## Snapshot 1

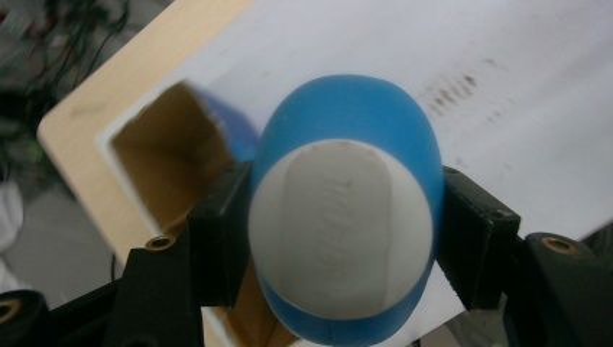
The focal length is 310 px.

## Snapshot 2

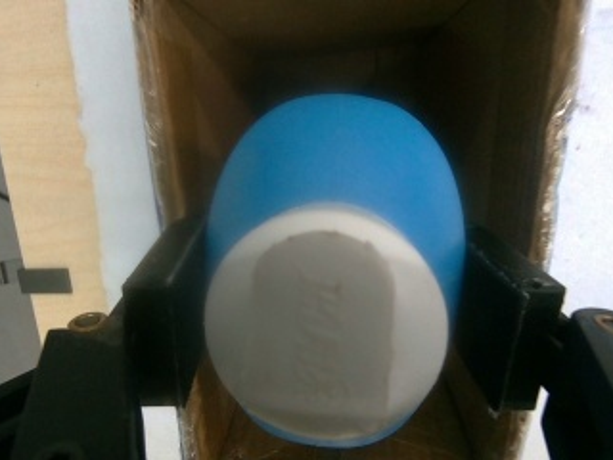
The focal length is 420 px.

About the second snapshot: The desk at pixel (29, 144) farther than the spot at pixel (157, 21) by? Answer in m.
0.189 m
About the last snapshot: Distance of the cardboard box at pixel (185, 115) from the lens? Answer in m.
0.116 m
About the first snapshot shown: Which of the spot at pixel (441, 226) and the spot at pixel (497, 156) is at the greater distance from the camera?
the spot at pixel (497, 156)
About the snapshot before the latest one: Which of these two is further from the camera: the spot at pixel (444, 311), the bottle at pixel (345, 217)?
the spot at pixel (444, 311)
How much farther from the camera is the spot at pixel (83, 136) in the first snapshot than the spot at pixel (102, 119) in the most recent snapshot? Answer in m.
0.214 m
